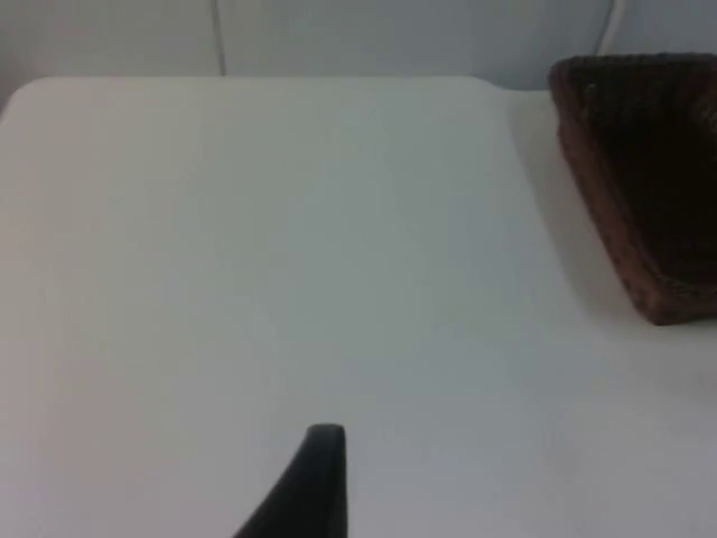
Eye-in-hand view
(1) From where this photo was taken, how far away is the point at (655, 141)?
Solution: approx. 684 millimeters
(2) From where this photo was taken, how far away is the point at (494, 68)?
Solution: approx. 747 millimeters
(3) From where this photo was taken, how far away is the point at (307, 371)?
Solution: approx. 503 millimeters
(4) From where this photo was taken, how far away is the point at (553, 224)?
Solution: approx. 610 millimeters
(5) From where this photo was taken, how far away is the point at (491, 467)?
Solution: approx. 460 millimeters
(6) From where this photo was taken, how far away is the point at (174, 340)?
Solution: approx. 516 millimeters
